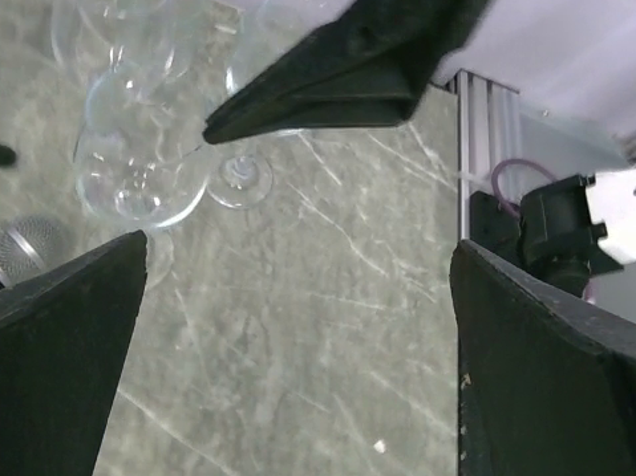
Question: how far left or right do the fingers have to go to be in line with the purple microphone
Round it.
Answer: 0.19 meters left

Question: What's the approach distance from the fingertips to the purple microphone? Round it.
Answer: 0.11 meters

